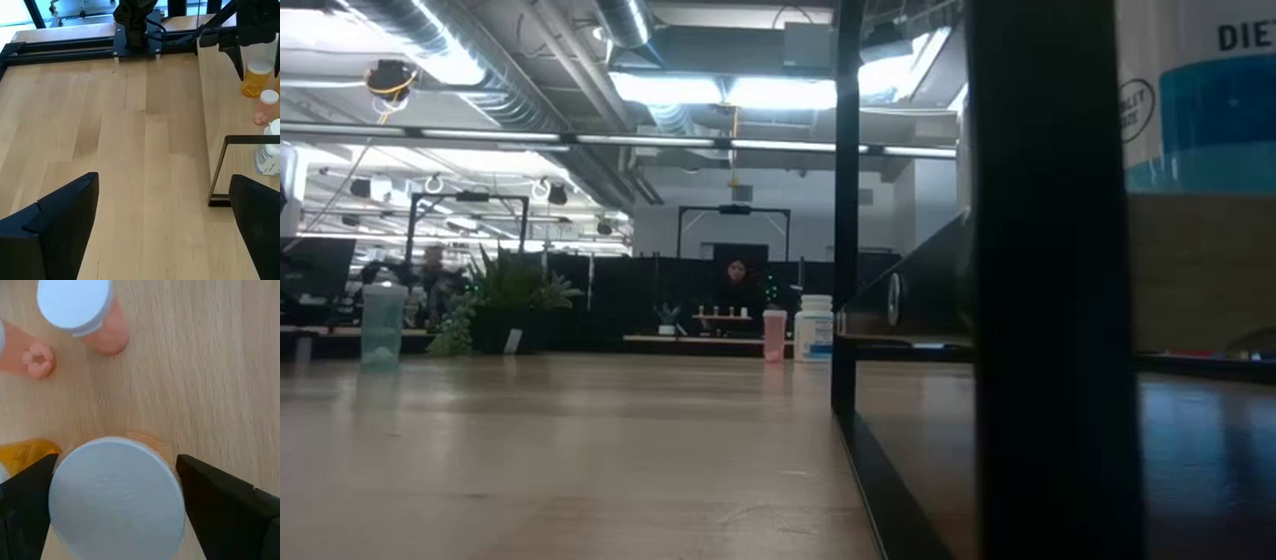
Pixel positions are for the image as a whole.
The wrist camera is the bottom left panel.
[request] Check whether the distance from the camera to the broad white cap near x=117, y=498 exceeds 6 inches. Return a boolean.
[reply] False
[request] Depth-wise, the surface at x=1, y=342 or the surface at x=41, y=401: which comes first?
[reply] The surface at x=1, y=342
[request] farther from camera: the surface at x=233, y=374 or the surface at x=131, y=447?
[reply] The surface at x=233, y=374
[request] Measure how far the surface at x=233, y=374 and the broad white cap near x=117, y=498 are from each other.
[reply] 3.7 inches
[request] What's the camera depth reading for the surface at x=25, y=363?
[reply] 4.7 inches
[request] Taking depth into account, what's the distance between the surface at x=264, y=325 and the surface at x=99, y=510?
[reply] 4.8 inches
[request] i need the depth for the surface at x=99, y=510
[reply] 3.2 inches
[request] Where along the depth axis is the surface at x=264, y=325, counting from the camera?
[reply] 5.4 inches
